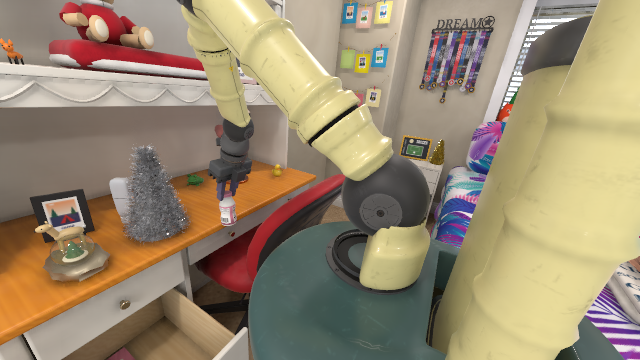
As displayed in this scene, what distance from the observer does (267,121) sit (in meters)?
1.354

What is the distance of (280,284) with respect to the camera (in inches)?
11.78

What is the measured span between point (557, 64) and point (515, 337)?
7.45 inches

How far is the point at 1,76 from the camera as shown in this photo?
1.537ft

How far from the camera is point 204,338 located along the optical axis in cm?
76.8

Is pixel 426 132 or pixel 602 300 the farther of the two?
pixel 426 132

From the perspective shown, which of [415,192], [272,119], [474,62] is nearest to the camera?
[415,192]

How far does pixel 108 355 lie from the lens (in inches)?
29.74

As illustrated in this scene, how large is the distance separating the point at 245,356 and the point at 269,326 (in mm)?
568

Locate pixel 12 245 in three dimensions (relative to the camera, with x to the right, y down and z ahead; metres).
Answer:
(-0.817, 0.174, 0.622)

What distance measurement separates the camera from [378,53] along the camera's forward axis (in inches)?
79.57

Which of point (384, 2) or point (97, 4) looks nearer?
point (97, 4)

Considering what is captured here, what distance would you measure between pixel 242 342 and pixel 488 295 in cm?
69.8

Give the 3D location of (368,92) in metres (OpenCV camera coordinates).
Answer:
(0.446, -0.804, 2.152)

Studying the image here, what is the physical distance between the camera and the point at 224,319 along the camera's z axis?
1283 millimetres

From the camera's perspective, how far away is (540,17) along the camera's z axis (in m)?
2.070

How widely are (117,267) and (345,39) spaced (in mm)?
2288

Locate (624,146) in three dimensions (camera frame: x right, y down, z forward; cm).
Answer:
(11.2, -1.2, 8.6)

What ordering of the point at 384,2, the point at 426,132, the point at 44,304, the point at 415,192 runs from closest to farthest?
the point at 415,192, the point at 44,304, the point at 384,2, the point at 426,132

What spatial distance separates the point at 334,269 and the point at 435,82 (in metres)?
2.543

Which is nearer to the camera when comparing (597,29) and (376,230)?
(597,29)

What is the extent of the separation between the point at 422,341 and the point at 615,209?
8.66 inches

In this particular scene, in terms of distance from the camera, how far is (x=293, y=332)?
0.242 m
